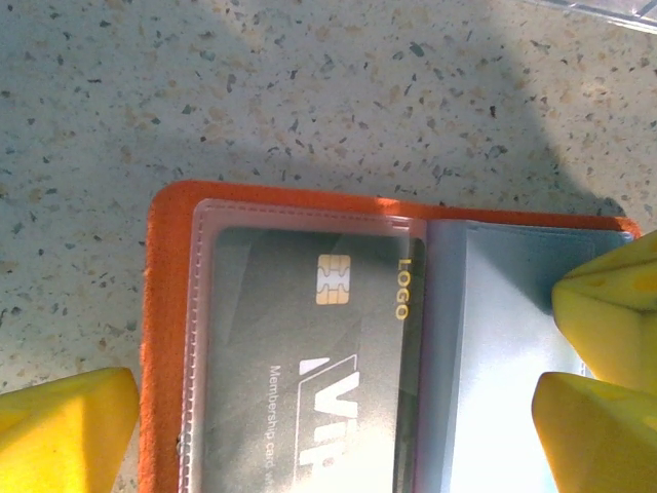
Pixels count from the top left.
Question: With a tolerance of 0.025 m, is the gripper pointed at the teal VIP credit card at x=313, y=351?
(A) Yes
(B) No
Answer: A

